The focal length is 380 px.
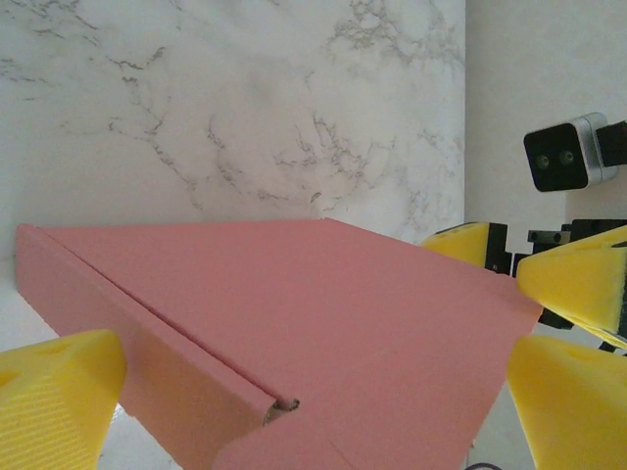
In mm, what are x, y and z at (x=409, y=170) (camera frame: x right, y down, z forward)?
(114, -73, 446)

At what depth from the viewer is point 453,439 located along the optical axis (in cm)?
7.5

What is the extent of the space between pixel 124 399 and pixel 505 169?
2.207 feet

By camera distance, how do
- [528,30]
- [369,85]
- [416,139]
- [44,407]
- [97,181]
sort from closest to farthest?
[44,407], [97,181], [369,85], [416,139], [528,30]

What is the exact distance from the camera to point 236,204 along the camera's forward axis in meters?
0.234

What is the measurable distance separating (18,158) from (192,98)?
0.089 metres

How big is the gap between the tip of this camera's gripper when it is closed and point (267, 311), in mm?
21

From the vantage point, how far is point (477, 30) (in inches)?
24.57

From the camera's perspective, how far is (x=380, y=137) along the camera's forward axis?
38.2 cm

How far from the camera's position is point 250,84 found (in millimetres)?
238

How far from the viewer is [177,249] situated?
0.494 feet

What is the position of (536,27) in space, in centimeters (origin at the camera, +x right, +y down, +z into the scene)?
(34.3, -31.4, 58.0)

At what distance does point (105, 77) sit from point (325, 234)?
0.138m

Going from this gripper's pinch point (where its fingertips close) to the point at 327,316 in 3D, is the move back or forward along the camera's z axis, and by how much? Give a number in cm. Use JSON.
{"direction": "forward", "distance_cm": 1.9}

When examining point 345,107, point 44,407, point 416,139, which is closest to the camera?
point 44,407

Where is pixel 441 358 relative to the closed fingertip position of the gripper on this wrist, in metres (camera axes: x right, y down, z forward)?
(0.034, 0.004, 0.008)

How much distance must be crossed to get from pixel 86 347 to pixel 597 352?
108 mm

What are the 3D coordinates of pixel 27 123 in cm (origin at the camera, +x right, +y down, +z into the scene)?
(-11.0, -4.2, 14.6)

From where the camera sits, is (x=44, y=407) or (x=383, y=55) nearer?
(x=44, y=407)

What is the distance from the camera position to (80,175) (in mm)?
163

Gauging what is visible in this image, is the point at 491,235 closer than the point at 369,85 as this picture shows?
Yes

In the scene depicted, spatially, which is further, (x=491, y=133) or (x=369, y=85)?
(x=491, y=133)

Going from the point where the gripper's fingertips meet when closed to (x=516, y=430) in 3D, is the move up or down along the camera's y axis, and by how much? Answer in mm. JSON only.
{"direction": "down", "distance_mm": 339}

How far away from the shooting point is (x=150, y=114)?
18.6cm

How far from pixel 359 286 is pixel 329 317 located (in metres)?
0.037

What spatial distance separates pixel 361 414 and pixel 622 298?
0.448ft

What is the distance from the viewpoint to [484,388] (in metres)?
0.094
